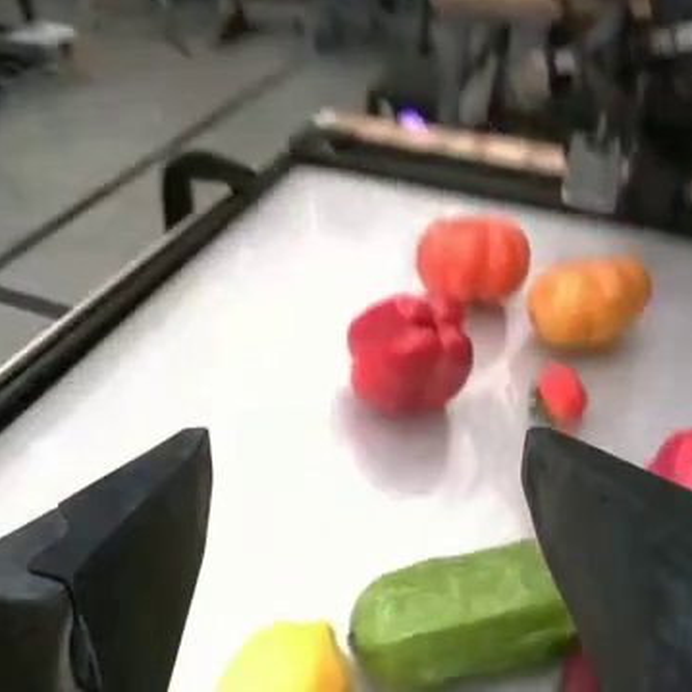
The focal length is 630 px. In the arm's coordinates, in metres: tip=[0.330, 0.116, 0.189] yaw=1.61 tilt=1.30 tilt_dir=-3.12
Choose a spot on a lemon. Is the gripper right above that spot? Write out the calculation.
Lemon: at (290, 660)
Going straight down, the gripper lands: below the image
Gap right in the image ~ -0.012 m
Gap up in the image ~ 0.049 m
Image right, in the arm's axes = (cos(yaw), sin(yaw)) = (cos(1.61), sin(1.61)) = (-0.039, 0.999)
Image up, in the arm's axes = (-sin(yaw), cos(yaw)) = (-0.999, -0.039)
Move = gap right * image right + gap up * image up = -0.012 * (-0.039, 0.999) + 0.049 * (-0.999, -0.039) = (-0.048, -0.014) m
Target = tip + move = (0.330, 0.116) + (-0.048, -0.014) = (0.282, 0.102) m
Distance to move = sqrt((-0.048)**2 + (-0.014)**2) = 0.050 m
Lined up (within 0.02 m)? 0.050 >= 0.02, so no
